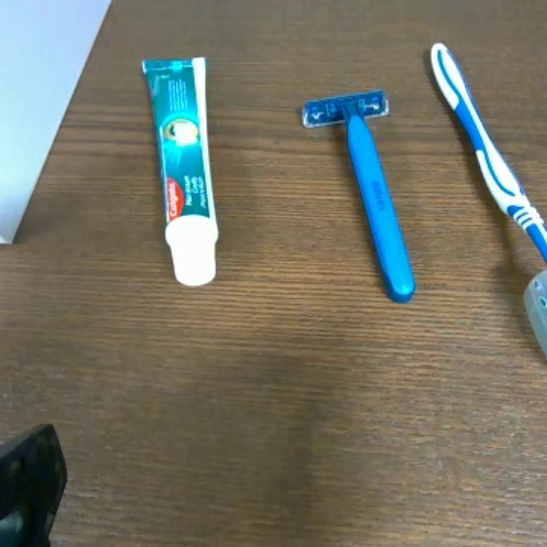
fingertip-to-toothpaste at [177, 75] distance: 22.8 cm
